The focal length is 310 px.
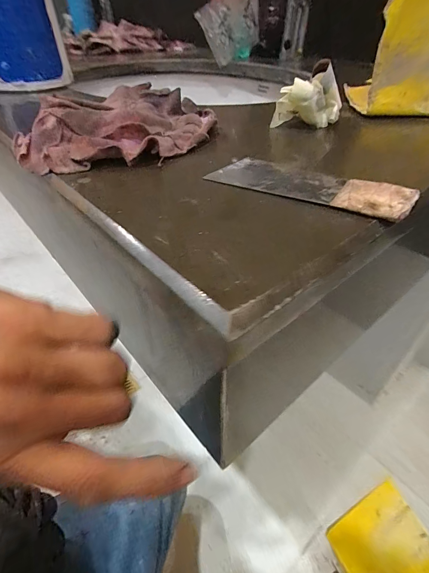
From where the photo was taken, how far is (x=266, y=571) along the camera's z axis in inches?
25.98

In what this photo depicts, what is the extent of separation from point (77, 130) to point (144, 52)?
29.03 inches

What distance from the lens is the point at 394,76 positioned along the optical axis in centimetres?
24.3

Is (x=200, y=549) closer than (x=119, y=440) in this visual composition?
Yes

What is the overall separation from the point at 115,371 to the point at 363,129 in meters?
0.278

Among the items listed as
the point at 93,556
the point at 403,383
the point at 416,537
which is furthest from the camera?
the point at 403,383

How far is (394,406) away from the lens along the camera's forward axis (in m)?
0.921

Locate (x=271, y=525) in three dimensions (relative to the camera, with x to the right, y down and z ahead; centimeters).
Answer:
(13.1, 55.0, 71.4)

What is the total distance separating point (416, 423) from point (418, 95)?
0.938 meters

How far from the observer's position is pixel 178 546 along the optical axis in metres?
0.702

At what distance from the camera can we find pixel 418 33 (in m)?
0.228

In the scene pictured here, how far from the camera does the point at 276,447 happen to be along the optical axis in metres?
0.825

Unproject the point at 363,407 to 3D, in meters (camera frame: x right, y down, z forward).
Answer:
(0.442, 0.359, 0.917)

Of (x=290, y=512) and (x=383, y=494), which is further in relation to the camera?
(x=290, y=512)

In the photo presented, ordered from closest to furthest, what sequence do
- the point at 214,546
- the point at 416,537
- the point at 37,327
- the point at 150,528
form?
the point at 37,327 → the point at 416,537 → the point at 150,528 → the point at 214,546

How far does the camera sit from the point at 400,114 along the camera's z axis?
0.258 metres

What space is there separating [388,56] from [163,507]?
673 millimetres

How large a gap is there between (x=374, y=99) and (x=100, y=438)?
94.2 cm

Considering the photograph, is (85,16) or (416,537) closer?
(416,537)

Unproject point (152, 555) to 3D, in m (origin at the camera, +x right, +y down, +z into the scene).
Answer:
(-0.089, 0.387, 0.445)

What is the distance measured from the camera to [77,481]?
0.132 metres

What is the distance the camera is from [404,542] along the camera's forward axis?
0.661 ft

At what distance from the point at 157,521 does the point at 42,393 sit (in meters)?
0.498
